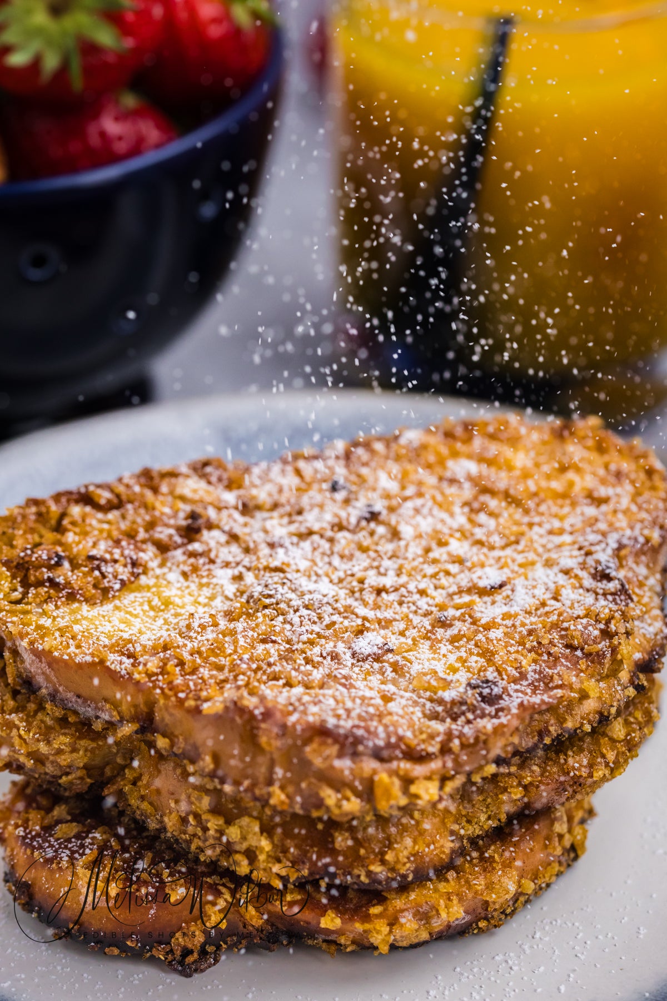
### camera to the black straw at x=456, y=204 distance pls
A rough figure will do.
0.40 m.

